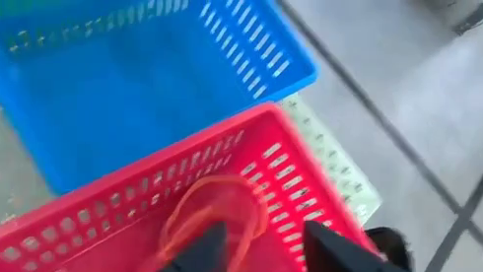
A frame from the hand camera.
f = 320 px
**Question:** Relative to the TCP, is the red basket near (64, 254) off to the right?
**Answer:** No.

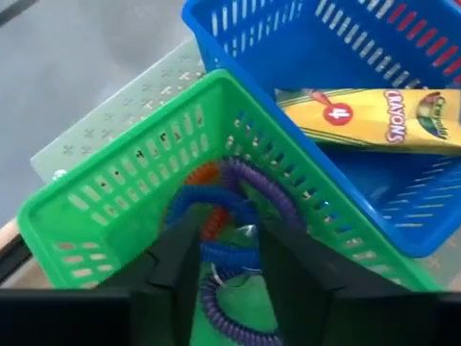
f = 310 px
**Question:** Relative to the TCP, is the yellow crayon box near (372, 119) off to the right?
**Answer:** Yes.

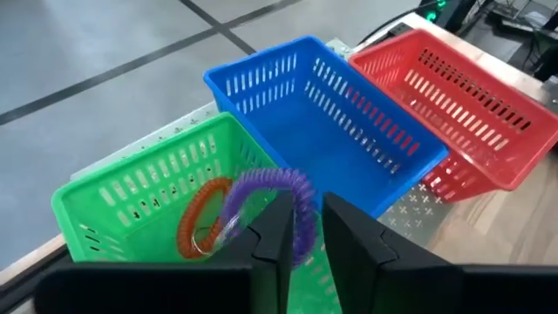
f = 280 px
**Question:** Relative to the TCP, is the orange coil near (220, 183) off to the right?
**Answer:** No.

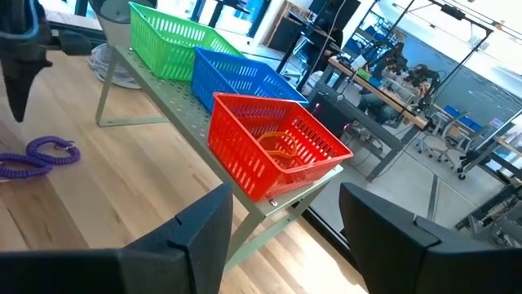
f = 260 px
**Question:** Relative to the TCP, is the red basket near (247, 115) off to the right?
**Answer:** No.

